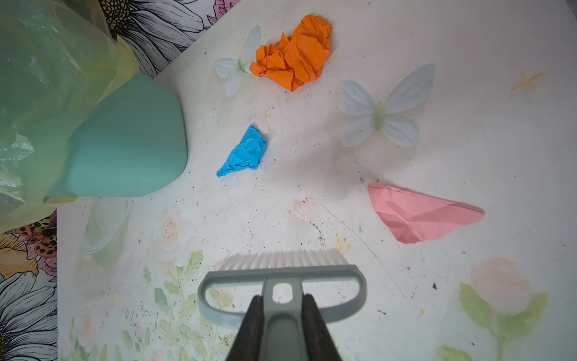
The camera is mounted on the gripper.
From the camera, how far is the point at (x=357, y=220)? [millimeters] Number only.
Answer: 242
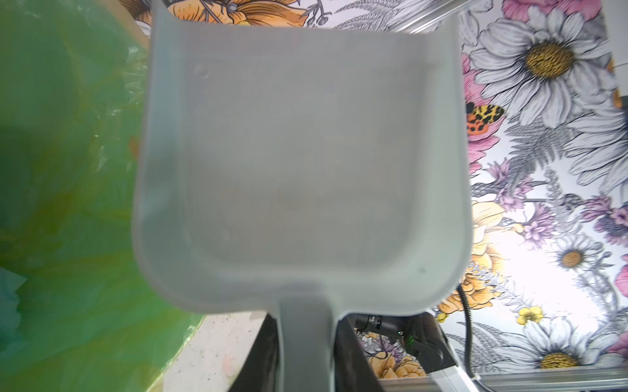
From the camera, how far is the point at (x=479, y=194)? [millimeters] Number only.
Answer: 631
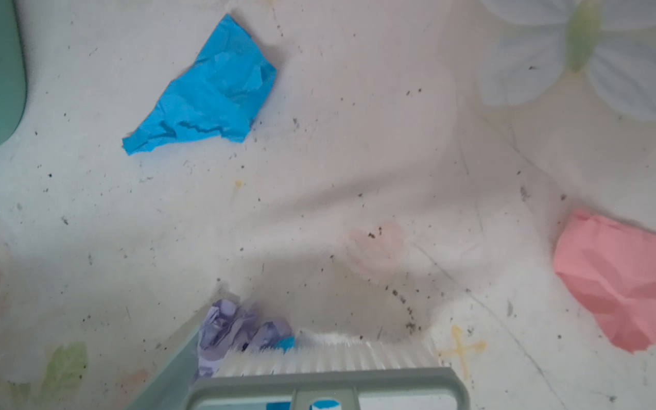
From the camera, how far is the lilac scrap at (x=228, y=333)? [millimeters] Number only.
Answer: 194
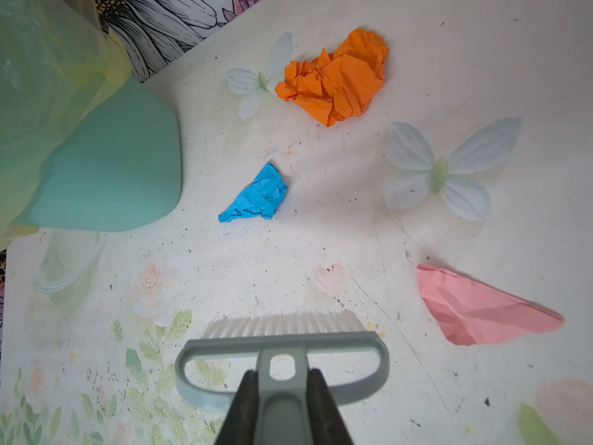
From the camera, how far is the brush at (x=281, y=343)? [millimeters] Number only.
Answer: 110
